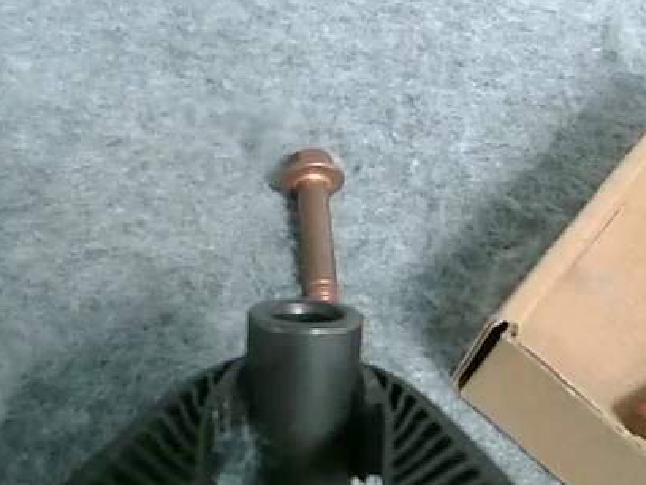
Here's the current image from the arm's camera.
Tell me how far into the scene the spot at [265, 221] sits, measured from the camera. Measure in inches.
8.6
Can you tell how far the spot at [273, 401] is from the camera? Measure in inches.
4.5
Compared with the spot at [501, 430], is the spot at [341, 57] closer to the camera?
no
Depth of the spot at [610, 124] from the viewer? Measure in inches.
10.4
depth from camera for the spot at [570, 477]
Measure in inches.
7.0
